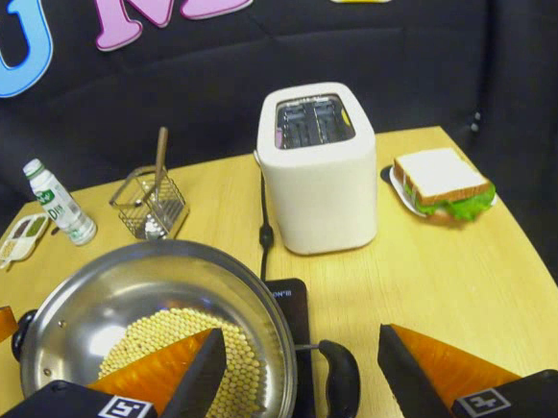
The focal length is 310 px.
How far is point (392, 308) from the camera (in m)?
0.307
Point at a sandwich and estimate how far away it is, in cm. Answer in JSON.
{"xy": [443, 183], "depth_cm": 37.4}
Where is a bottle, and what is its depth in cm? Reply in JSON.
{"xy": [58, 203], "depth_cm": 44.3}
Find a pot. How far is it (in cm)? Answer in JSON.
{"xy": [104, 314], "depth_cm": 26.9}
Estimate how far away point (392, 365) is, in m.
0.115
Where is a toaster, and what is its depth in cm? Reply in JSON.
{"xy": [316, 168], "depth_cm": 29.5}
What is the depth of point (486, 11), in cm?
56.3
